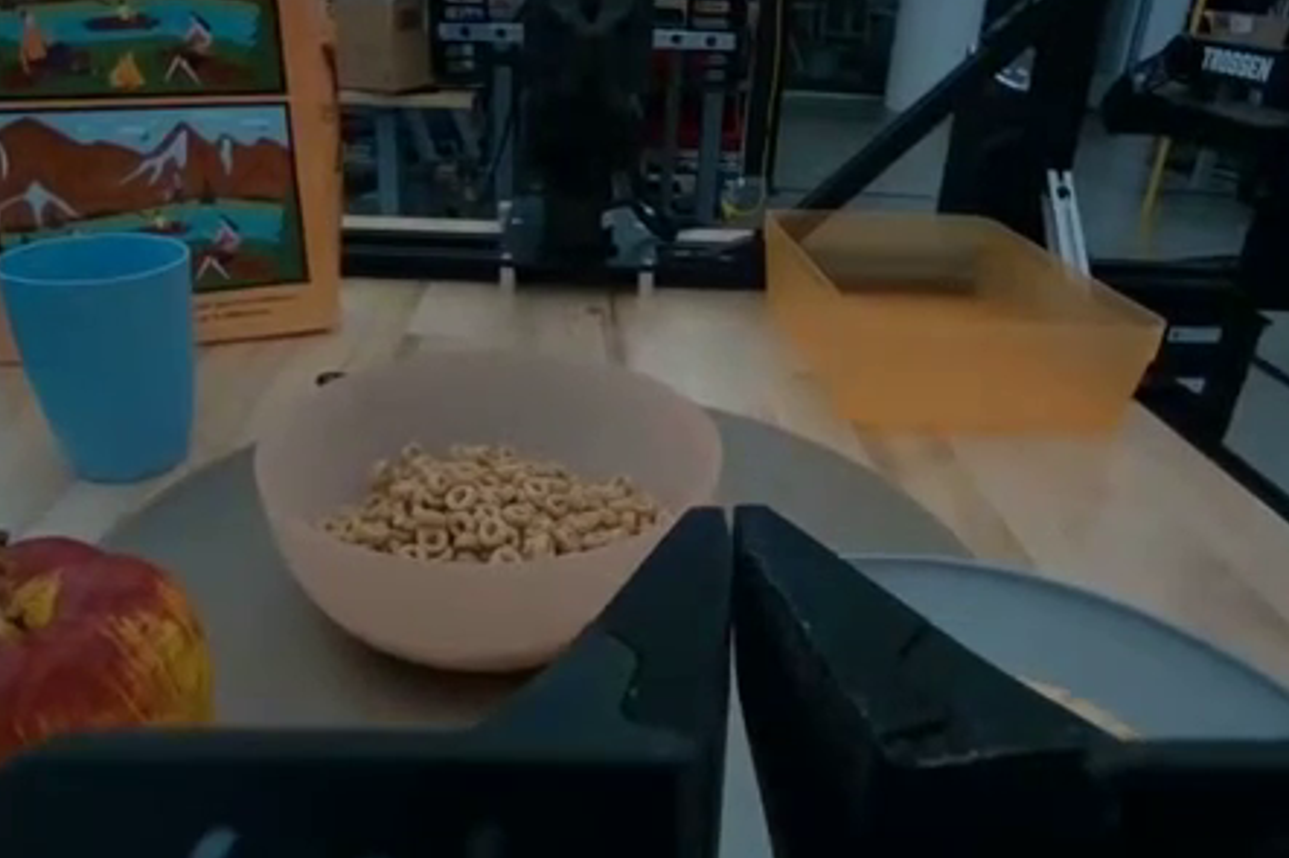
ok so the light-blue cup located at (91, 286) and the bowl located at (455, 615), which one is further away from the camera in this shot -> light-blue cup
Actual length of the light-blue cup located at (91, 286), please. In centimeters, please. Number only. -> 12.0
